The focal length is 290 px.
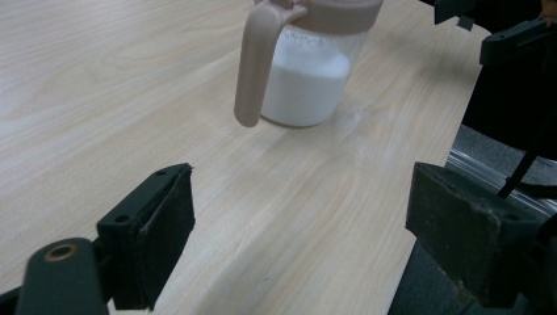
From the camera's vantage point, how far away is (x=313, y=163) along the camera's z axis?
199 mm

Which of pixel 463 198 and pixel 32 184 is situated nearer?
pixel 463 198

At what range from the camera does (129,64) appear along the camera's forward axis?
0.229 m

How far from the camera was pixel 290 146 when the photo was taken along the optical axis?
0.675ft

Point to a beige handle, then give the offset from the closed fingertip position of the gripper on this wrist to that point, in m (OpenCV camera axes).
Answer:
[254,67], offset (-0.022, -0.054, 0.034)

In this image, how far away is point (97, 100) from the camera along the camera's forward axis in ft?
0.653

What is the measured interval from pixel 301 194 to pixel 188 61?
15.7 centimetres

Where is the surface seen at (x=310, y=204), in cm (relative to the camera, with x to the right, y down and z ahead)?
(2.0, 2.9, 17.8)

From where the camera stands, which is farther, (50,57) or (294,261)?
(50,57)

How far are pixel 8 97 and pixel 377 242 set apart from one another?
0.253 metres

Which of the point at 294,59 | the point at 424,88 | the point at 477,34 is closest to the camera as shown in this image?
the point at 294,59

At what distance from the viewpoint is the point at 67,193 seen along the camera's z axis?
0.153m

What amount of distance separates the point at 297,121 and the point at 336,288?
0.377 ft

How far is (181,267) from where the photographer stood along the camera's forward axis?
0.461 feet

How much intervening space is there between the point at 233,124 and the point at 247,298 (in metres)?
0.119

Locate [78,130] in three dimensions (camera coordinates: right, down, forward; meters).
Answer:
(-0.127, -0.017, 0.180)

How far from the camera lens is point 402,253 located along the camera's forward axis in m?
0.167

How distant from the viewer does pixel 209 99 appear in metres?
0.221
